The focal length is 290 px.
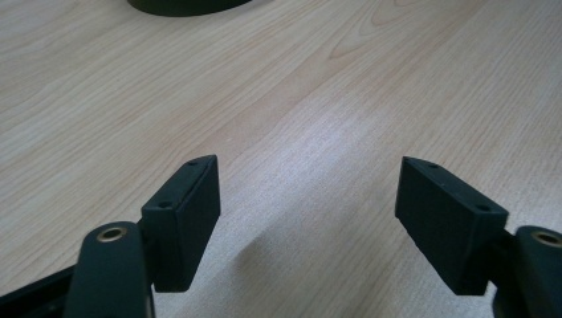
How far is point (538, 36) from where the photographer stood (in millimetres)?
176

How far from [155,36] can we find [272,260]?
18.4 centimetres

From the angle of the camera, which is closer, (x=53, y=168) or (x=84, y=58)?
(x=53, y=168)

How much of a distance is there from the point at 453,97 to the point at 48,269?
20.8cm

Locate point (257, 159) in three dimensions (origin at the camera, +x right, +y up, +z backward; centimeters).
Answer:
(-1.1, 0.0, -14.1)

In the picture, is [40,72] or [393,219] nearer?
[393,219]

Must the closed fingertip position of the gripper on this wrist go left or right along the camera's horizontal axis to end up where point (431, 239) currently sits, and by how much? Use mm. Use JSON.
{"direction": "right", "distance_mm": 33}

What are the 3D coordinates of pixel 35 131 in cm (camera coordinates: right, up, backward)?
(-14.1, 1.6, -16.3)

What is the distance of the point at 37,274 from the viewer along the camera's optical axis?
0.116 meters

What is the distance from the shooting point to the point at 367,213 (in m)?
0.122

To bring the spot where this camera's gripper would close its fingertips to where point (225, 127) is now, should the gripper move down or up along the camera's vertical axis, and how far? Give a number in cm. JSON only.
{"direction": "up", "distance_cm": 2.4}

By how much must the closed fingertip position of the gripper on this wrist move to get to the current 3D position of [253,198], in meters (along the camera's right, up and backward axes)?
(-0.022, -0.010, -0.016)

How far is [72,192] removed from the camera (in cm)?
13.8

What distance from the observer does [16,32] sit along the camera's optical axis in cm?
22.7

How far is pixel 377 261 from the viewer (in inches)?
4.35

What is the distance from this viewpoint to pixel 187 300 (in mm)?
108

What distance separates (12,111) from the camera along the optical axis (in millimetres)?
174

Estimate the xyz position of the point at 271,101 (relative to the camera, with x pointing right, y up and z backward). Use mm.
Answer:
(-6, 33, -163)

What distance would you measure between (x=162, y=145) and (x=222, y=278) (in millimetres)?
78

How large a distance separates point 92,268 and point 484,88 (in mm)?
189

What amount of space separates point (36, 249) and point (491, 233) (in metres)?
0.165

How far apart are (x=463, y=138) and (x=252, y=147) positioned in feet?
0.339

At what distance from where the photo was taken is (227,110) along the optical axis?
16.2 centimetres

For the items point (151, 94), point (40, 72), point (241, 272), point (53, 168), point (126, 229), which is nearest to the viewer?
point (126, 229)

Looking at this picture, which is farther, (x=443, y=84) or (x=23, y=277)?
(x=443, y=84)

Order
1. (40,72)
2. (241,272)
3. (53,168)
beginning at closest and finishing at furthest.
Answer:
(241,272), (53,168), (40,72)

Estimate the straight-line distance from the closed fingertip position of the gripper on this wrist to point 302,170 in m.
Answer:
0.023
